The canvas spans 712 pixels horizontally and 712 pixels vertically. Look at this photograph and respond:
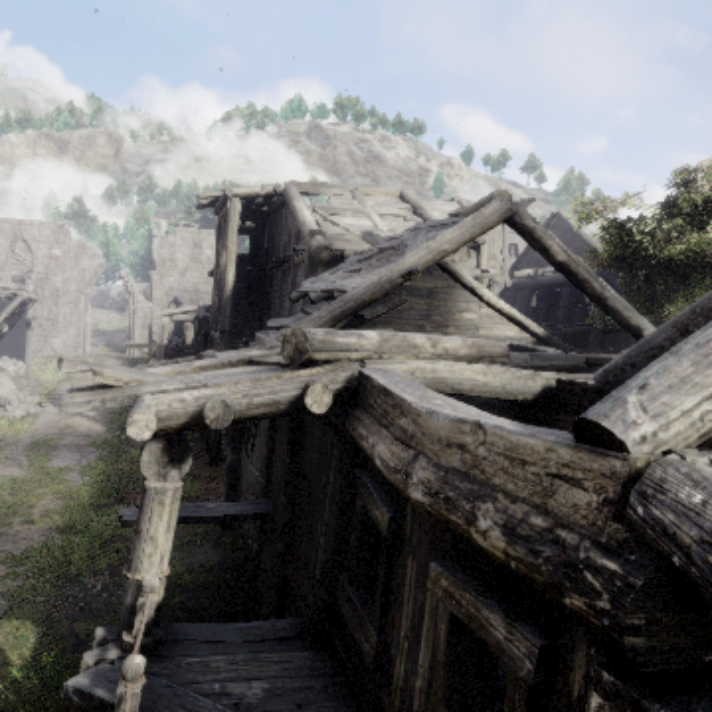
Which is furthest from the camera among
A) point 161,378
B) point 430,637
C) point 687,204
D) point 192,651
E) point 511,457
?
point 687,204

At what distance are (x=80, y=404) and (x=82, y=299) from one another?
157ft

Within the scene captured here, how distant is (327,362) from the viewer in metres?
7.34

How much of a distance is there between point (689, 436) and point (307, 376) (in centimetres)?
457

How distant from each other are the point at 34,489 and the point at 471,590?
1913 centimetres

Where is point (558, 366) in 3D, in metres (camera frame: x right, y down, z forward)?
(4.18, 0.28, 13.65)

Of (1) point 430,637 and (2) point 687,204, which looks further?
(2) point 687,204

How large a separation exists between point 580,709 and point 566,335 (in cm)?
3069

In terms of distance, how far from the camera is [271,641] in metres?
6.87

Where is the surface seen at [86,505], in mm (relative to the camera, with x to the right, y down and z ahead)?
(-8058, 4463, 17942)

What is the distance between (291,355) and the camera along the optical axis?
708 cm

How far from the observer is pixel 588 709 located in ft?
9.05

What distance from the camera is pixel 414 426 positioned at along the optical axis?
5.24m

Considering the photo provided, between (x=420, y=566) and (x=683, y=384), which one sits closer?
(x=683, y=384)

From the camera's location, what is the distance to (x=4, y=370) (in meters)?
41.2

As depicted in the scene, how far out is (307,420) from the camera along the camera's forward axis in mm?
8958

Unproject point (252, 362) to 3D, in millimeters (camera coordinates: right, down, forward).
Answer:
(-1410, 114, 8348)

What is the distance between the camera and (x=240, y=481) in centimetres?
1603

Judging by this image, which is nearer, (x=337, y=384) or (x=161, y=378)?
(x=337, y=384)

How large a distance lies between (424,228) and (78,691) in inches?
485

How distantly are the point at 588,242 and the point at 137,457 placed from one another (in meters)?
24.4

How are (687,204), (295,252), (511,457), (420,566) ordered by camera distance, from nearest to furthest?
1. (511,457)
2. (420,566)
3. (687,204)
4. (295,252)

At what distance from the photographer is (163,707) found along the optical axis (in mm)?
5421
